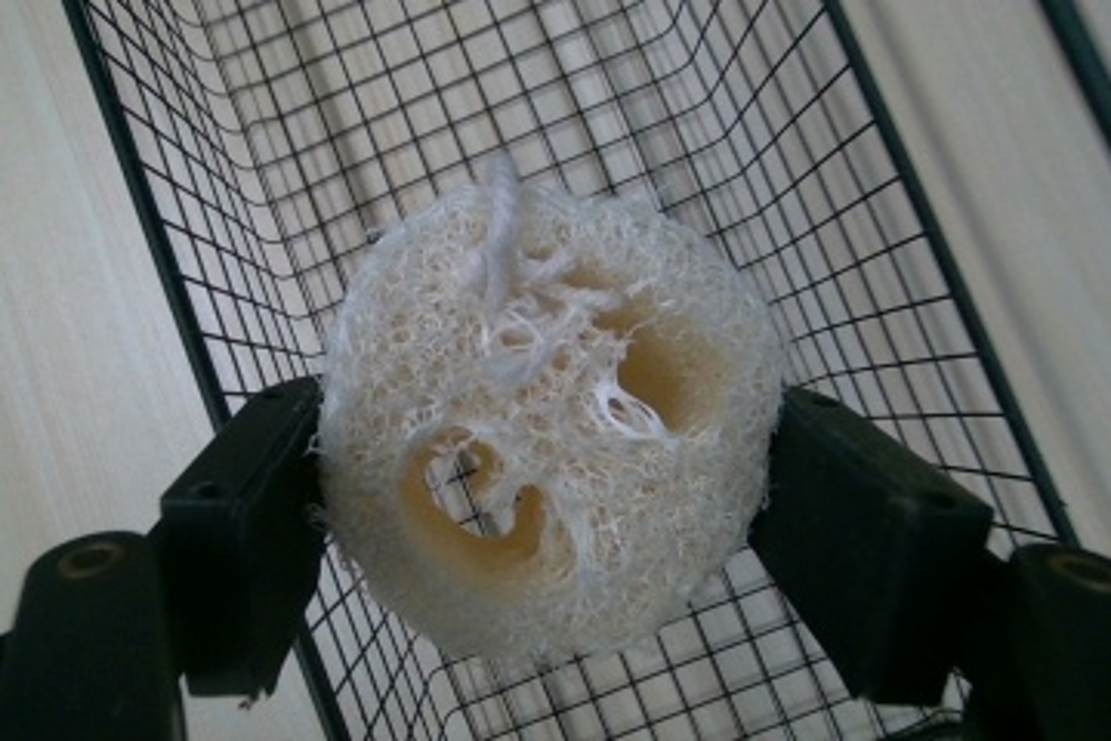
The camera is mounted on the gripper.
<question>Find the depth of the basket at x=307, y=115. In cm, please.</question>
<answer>The camera is 21.9 cm from the basket at x=307, y=115.</answer>
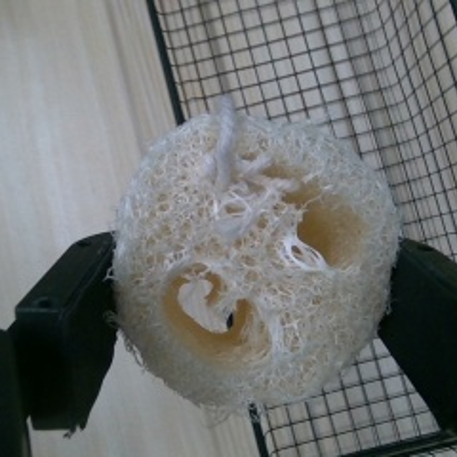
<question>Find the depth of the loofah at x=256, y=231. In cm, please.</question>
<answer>The camera is 6.8 cm from the loofah at x=256, y=231.</answer>
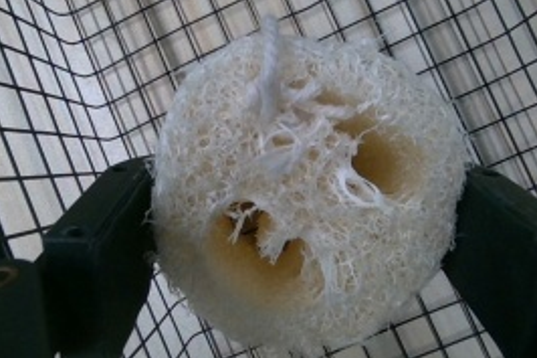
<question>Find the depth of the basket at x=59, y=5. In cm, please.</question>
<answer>The camera is 17.3 cm from the basket at x=59, y=5.</answer>
